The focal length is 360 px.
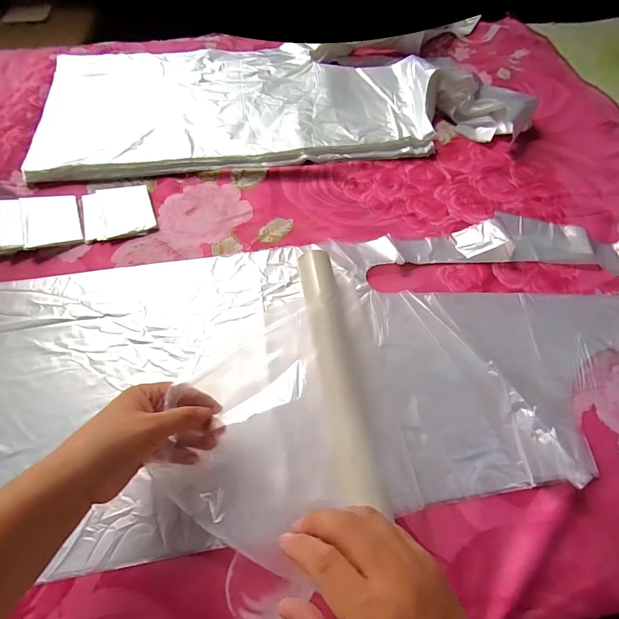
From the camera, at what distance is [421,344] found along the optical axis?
392 millimetres

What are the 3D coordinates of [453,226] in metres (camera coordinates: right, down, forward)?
(0.192, -0.110, 0.475)

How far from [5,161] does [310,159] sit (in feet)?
1.404

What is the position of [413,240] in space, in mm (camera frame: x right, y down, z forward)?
(134, -89, 461)

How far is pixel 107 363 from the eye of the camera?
0.379 meters

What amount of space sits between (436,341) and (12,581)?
38.6 cm

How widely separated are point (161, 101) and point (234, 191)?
0.692ft

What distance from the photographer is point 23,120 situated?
0.541 meters

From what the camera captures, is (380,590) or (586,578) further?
(586,578)

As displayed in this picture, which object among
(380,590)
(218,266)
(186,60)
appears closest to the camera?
(380,590)

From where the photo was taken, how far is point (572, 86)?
0.601m

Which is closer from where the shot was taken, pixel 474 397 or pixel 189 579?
pixel 189 579

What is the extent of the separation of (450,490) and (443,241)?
29.1 centimetres

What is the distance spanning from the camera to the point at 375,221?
1.565 ft

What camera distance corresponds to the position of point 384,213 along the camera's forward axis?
1.592 ft

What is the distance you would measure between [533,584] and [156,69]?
83.0 cm

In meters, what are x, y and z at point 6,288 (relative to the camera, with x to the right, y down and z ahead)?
(-0.355, -0.025, 0.417)

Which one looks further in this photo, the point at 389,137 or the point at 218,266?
the point at 389,137

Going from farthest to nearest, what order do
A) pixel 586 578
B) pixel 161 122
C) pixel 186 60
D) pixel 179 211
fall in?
pixel 186 60 > pixel 161 122 > pixel 179 211 > pixel 586 578

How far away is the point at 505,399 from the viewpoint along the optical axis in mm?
348

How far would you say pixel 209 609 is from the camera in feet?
0.953

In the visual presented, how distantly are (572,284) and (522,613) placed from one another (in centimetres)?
34.4

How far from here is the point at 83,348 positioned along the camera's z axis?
1.274 feet
